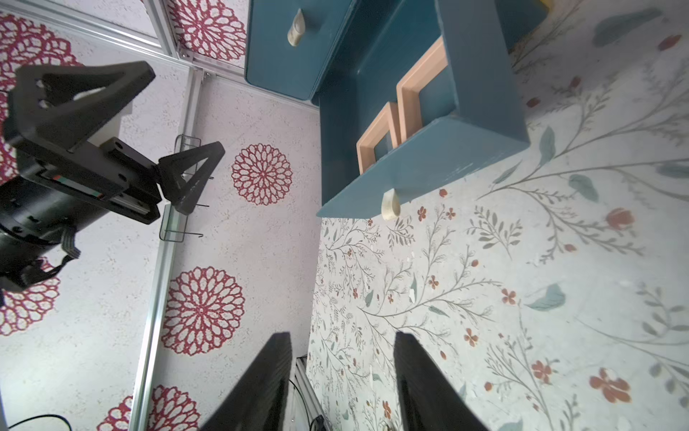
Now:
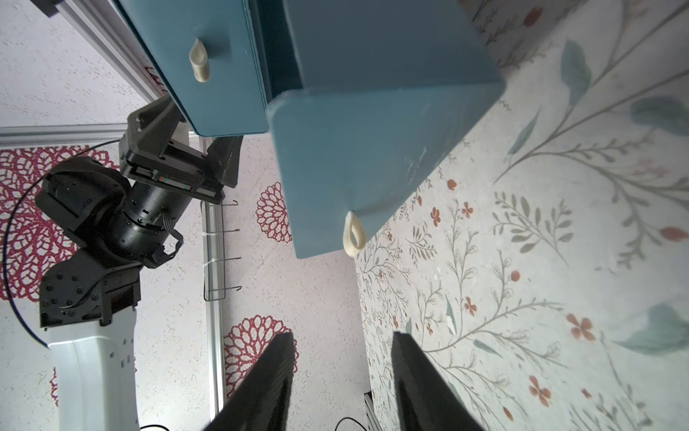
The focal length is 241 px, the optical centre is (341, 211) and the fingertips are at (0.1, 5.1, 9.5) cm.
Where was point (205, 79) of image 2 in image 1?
[295, 44]
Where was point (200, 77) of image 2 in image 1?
[293, 41]
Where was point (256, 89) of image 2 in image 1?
[318, 64]
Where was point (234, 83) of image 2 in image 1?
[305, 53]
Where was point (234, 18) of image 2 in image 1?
[337, 8]
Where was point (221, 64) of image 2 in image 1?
[307, 37]
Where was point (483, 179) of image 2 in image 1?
[469, 194]
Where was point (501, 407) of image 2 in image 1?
[439, 351]
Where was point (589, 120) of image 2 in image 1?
[547, 177]
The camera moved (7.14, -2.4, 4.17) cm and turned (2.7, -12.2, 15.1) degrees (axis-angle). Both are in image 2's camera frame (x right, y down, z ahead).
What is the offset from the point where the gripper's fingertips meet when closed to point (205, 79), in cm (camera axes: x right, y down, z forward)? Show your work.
In image 1: (295, 44)
Lens distortion: small
Corrected for the turn = (295, 44) rotated by (-2.7, 12.2, -15.1) degrees = (309, 75)
Shift in x = 309 - 205 = 104 px
Pixels from centre = 309 - 341 = -32 px
Depth = (focal length * move right - pixels from centre * move ahead) / shift = (241 * 7.14 - (-32) * 4.17) / 104 = (1720.74 - (-133.44)) / 104 = 1854.18 / 104 = 17.8 cm
Right of the camera ~ -10.1 cm
Down from the camera ~ -9.1 cm
Offset = (right, down, depth) - fingertips = (-10.1, -9.1, 17.8) - (0.1, 5.1, 9.5) = (-10.2, -14.2, 8.3) cm
Between the fingers? no
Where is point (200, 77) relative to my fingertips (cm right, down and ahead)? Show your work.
In image 1: (293, 41)
Lens distortion: small
Corrected for the turn = (293, 41) rotated by (-2.7, 12.2, -15.1) degrees = (307, 74)
Shift in x = 307 - 200 = 107 px
Pixels from centre = 307 - 341 = -34 px
Depth = (focal length * move right - pixels from centre * move ahead) / shift = (241 * 7.14 - (-34) * 4.17) / 107 = (1720.74 - (-141.78)) / 107 = 1862.52 / 107 = 17.4 cm
Right of the camera ~ -10.3 cm
Down from the camera ~ -9.0 cm
Offset = (right, down, depth) - fingertips = (-10.3, -9.0, 17.4) - (0.1, 5.1, 9.5) = (-10.4, -14.1, 7.9) cm
Between the fingers? no
